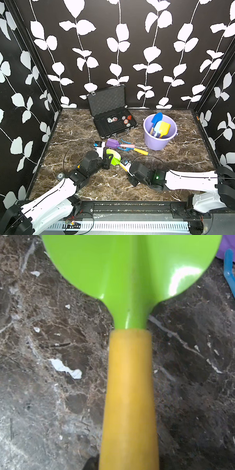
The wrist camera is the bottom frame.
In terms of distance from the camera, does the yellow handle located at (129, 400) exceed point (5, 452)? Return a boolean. false
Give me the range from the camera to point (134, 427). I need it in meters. approximately 0.070 m
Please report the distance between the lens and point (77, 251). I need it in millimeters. approximately 82 mm
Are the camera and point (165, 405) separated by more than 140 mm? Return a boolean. true
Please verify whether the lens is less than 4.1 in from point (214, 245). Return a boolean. true
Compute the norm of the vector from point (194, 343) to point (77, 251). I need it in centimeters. approximately 14.7 cm
